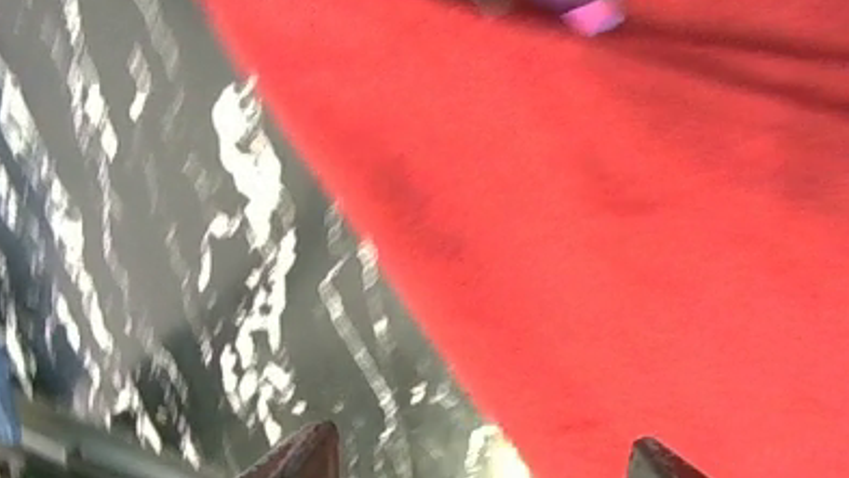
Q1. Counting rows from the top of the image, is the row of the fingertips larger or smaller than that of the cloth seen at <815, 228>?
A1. larger

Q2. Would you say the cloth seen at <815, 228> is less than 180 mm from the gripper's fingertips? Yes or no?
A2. yes

